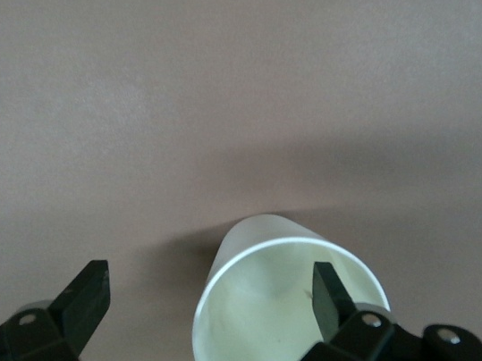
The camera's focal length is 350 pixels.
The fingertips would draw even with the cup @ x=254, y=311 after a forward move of 0.038 m.
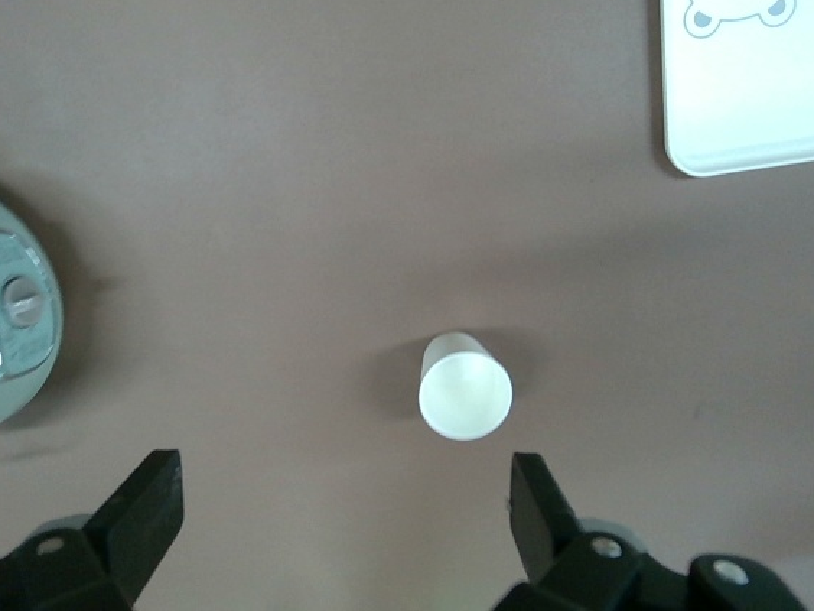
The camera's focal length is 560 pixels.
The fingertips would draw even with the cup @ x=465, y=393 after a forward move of 0.292 m.
